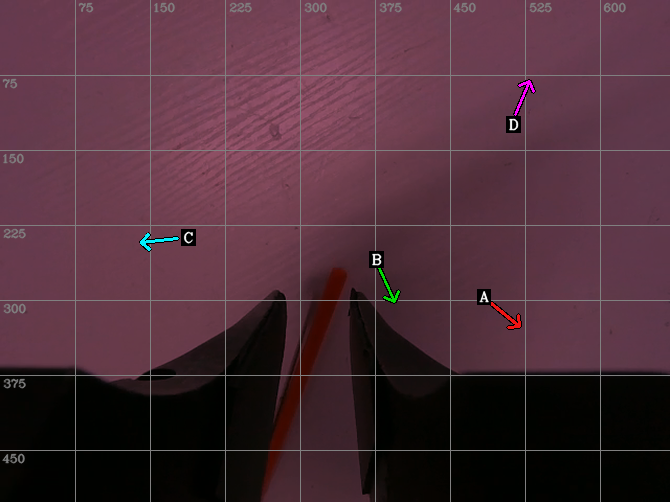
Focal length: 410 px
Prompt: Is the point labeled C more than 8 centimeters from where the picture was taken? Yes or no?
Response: yes

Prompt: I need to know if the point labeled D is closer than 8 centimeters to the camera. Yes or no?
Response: no

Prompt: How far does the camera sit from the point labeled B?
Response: approx. 17.5 centimeters

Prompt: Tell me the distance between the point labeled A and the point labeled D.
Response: approx. 10.1 centimeters

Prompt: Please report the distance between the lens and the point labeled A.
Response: approx. 17.8 centimeters

